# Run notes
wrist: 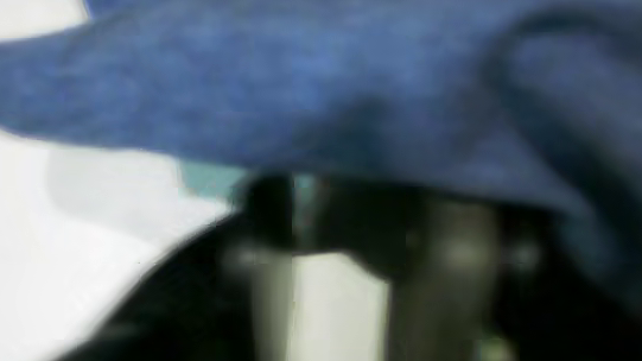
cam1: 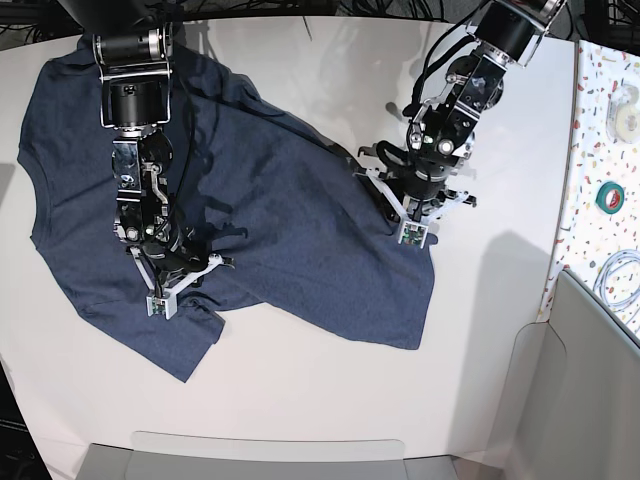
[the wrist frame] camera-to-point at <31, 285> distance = 14.1 cm
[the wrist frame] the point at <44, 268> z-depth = 14.0 cm
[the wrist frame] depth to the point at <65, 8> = 14.5 cm
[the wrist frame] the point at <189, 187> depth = 13.5 cm
